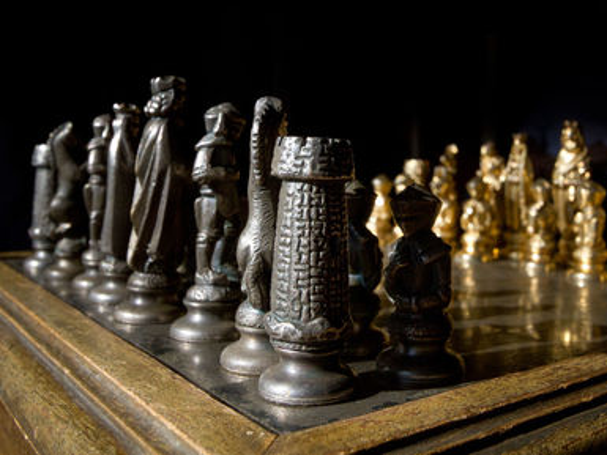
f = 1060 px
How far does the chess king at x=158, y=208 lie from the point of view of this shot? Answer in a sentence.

The distance between the lens and the chess king at x=158, y=208 is 399 millimeters.

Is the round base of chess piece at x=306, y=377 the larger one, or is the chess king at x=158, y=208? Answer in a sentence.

Out of the round base of chess piece at x=306, y=377 and the chess king at x=158, y=208, the one that is bigger in person is the chess king.

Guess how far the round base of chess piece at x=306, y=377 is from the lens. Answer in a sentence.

The estimated depth of the round base of chess piece at x=306, y=377 from the camera is 320 millimeters.

